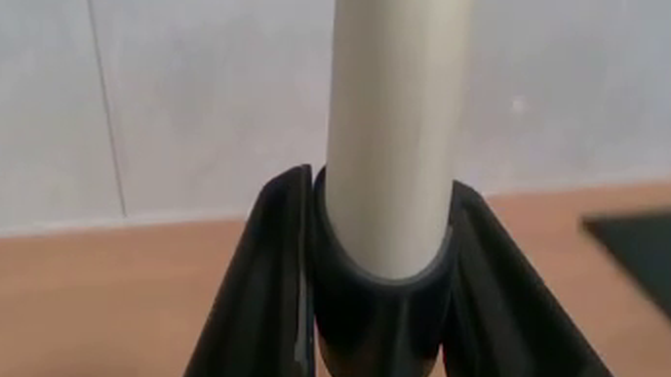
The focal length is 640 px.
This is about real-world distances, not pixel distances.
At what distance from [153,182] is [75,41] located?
0.557 ft

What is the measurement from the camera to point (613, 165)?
33.59 inches

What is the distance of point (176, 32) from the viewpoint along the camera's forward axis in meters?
0.605

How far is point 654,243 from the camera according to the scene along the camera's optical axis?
2.355 feet

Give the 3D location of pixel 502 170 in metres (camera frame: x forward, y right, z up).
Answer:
(0.807, 0.208, 0.022)

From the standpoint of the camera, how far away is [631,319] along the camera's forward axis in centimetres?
60.4

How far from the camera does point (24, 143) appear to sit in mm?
627

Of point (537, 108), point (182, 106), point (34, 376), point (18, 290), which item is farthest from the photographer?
point (537, 108)

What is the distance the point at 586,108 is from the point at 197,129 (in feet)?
1.529

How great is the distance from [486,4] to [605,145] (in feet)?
0.934

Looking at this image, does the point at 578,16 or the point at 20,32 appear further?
the point at 578,16

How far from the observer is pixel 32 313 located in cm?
53.0

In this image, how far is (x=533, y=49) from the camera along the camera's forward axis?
717 millimetres

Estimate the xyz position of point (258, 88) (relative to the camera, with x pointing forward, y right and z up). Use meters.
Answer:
(0.657, -0.081, 0.102)

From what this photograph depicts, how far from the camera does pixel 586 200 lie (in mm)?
795

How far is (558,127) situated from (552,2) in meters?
0.164

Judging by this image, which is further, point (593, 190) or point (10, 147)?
point (593, 190)

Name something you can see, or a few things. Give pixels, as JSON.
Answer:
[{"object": "knife", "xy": [398, 40]}]
